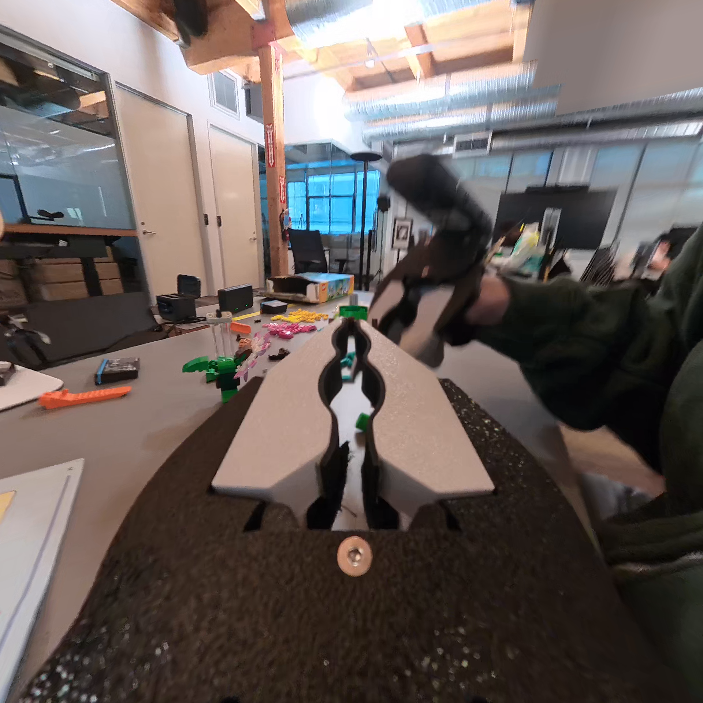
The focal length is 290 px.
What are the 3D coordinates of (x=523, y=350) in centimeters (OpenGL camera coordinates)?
(17.3, 0.1, -29.7)

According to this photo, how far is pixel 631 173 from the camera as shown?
4.71m

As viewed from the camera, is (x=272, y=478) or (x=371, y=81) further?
(x=371, y=81)

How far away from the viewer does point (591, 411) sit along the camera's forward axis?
0.28 meters

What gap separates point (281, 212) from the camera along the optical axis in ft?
12.40

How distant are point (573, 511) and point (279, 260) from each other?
421.6 centimetres

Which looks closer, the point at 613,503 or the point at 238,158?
the point at 613,503

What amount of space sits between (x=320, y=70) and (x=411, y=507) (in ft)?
17.08

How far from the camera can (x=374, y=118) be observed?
4.70 m

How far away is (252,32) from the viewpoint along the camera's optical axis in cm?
321.7

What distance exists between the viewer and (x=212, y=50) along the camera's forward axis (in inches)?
136.28

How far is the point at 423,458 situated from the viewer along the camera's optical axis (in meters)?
0.07

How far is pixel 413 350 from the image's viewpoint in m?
0.23

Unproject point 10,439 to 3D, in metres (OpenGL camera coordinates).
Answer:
(-0.285, -0.073, -0.247)

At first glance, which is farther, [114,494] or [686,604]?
[114,494]

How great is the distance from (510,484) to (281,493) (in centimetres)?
5.0

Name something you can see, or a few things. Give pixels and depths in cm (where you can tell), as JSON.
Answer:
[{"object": "small green lego assembly", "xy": [353, 312]}, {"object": "lego box", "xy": [312, 287], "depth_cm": 84.3}]
